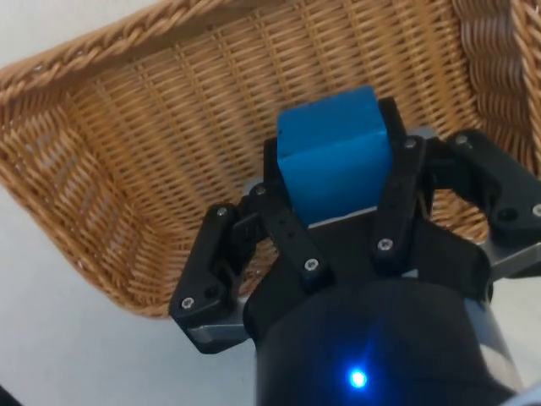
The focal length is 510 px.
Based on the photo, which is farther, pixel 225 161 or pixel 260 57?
pixel 225 161

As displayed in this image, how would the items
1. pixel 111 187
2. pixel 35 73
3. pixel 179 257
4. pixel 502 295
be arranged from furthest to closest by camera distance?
pixel 502 295 → pixel 179 257 → pixel 111 187 → pixel 35 73

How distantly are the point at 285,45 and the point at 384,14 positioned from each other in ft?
0.187

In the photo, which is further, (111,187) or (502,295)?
(502,295)

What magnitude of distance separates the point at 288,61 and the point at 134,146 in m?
0.115

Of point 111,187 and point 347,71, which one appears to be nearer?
point 347,71

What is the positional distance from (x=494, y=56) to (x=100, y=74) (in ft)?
0.731

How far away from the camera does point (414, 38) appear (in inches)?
11.51

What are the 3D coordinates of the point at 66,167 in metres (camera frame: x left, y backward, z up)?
(0.130, -0.328, 0.029)

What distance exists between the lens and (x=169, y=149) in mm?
337

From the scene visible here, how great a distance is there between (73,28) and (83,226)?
0.122 meters

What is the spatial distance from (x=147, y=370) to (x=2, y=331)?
0.450 ft

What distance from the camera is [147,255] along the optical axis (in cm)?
37.4

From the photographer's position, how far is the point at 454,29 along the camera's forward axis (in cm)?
28.9

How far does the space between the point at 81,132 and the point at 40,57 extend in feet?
0.267

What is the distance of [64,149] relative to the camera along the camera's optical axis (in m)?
0.327

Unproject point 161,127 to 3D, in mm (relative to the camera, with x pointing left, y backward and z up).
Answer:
(71, -329, 54)

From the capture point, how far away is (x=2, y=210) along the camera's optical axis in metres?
0.396

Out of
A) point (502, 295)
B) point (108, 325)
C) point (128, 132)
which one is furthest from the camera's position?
point (108, 325)

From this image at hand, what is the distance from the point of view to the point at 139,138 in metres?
0.333

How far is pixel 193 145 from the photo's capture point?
334 millimetres

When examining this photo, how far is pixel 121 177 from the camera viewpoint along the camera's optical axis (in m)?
0.352

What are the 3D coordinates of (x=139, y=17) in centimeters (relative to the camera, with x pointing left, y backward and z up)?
(6.2, -24.2, 9.1)
